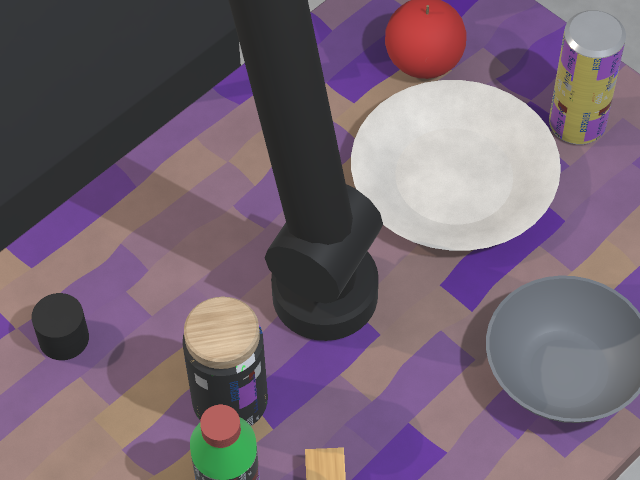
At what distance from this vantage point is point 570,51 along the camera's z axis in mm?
1436

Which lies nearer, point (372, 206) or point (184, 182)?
point (372, 206)

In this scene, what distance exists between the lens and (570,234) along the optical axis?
4.865 feet

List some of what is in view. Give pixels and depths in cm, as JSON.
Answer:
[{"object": "jar", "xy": [225, 358], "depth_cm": 127.7}, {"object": "bottle", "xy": [224, 446], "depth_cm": 125.8}]

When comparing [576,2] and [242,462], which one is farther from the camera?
[576,2]

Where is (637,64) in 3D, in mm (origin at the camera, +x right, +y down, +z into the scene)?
(493, -272, 2584)

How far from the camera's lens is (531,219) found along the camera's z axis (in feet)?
4.80

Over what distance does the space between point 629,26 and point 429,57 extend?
46.24 inches

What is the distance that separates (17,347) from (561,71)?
532 millimetres

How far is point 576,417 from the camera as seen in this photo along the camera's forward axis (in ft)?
4.47

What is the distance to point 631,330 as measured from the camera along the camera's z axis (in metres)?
1.40

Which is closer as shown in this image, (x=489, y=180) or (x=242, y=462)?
(x=242, y=462)

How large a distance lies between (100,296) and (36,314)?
0.240 ft

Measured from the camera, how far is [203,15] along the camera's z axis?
2108mm

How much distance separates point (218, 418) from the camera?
1.26 metres

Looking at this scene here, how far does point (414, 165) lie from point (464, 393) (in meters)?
0.23

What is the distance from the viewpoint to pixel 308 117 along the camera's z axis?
3.993 feet

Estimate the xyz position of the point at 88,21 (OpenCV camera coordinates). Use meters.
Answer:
(-0.269, -0.254, 1.934)
